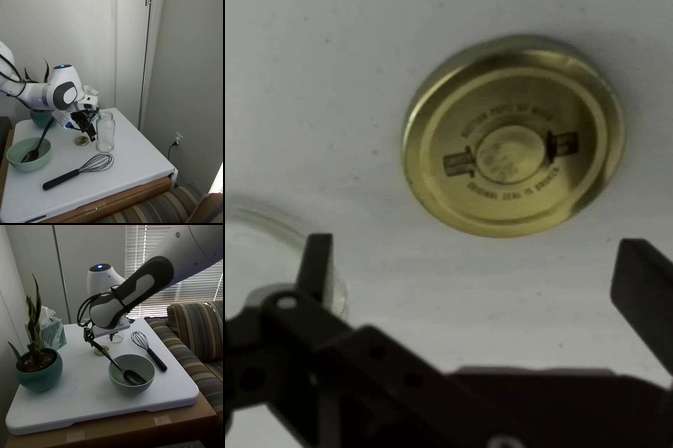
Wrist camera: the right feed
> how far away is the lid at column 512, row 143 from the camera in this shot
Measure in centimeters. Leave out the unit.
15.9
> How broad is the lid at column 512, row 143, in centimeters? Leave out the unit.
6.7
